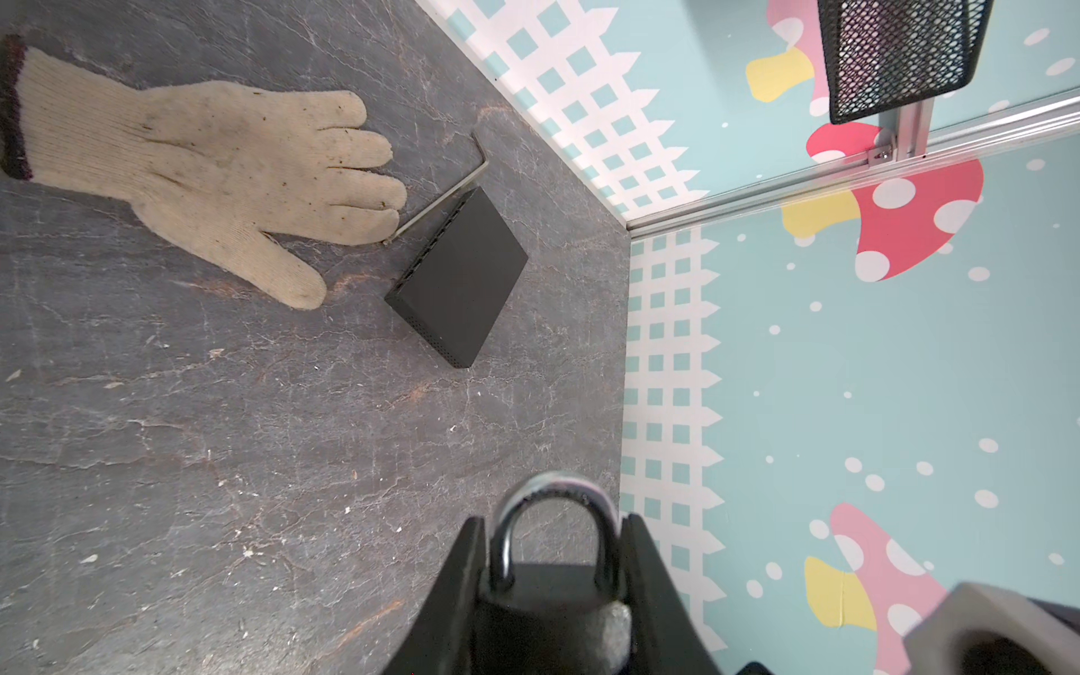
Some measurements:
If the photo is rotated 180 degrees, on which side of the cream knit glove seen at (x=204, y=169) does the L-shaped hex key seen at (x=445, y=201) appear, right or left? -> Left.
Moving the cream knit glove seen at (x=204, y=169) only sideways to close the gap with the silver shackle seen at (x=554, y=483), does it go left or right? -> Right.
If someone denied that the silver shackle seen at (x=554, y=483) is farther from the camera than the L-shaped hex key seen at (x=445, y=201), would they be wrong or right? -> Right.
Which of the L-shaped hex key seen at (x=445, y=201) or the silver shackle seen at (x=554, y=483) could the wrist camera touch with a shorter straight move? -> The silver shackle.
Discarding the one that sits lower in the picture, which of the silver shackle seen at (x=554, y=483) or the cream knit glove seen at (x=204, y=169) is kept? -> The cream knit glove.
